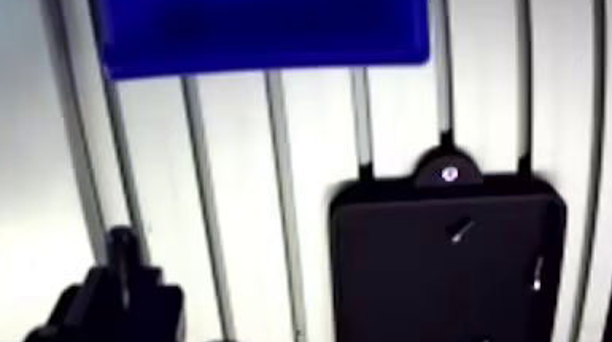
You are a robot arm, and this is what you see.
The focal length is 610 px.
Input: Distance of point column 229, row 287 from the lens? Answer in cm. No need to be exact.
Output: Depth: 40 centimeters.
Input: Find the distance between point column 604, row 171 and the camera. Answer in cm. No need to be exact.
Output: 36 centimeters from the camera.
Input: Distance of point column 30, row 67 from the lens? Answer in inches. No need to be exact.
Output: Somewhere near 13 inches.
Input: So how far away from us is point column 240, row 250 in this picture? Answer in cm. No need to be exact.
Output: Around 39 centimeters.
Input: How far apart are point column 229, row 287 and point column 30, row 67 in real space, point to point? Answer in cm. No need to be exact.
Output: Approximately 19 centimeters.
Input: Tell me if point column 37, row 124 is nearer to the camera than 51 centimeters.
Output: yes
